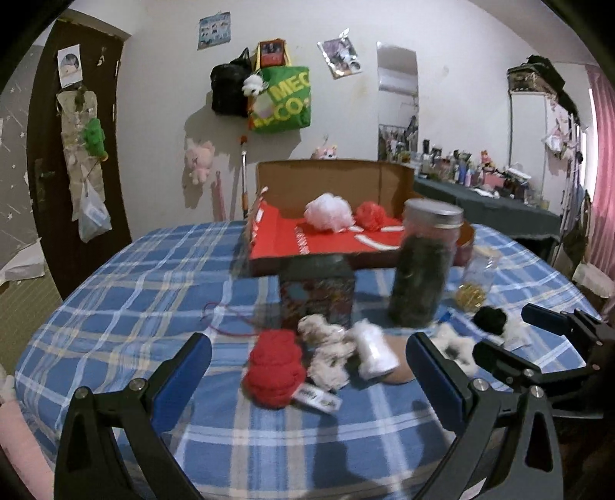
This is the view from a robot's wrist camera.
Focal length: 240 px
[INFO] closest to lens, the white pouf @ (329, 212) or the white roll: The white roll.
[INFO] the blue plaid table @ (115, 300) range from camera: 0.256 metres.
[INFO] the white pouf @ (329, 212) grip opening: 0.088 metres.
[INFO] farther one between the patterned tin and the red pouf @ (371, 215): The red pouf.
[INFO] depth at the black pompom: 0.193 metres.
